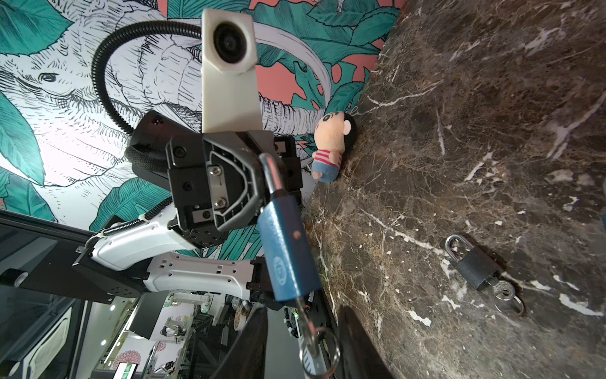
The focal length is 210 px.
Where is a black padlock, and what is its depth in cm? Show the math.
Pixel: (474, 266)
Edge pixels: (457, 270), (479, 249)
Size in the image = sqrt((479 - 457)^2 + (270 - 249)^2) = 30 px
Real size: about 3.1 cm
Depth = focal length * real size / size in the image = 210 * 3.1 / 30 = 21.7 cm
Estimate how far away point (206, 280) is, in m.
0.41
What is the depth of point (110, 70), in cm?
51.8
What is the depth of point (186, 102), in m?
0.58
